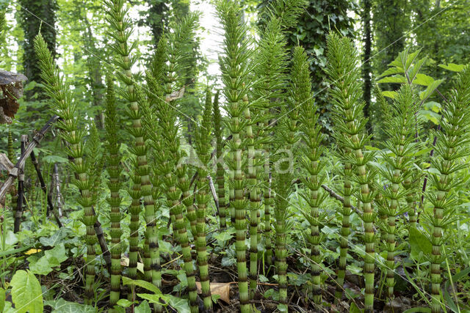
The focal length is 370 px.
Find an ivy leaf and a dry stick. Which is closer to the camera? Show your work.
Ivy leaf: pixel (48, 260), depth ≈ 56.2 cm
Dry stick: pixel (20, 190), depth ≈ 65.7 cm
Comparison: 56.2 < 65.7
Closer to the camera: ivy leaf
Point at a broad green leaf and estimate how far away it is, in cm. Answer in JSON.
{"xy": [142, 284], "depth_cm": 48.0}
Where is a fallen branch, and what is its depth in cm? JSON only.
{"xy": [45, 190], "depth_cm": 77.0}
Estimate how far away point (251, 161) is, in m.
0.510
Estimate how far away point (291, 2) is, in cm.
59.3
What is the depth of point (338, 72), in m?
0.482
